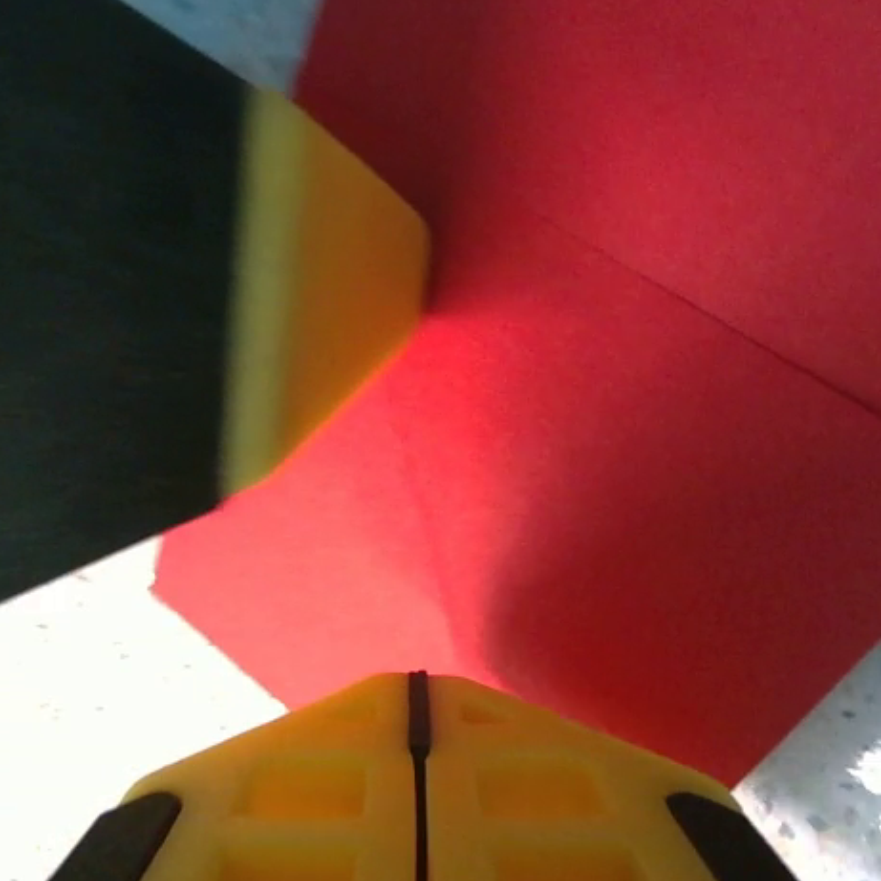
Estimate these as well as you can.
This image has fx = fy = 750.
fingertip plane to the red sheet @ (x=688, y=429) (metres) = 0.009
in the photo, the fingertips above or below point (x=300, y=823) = above
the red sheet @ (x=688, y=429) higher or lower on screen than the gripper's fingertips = higher
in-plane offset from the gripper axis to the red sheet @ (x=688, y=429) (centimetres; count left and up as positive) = -3.0, 3.5
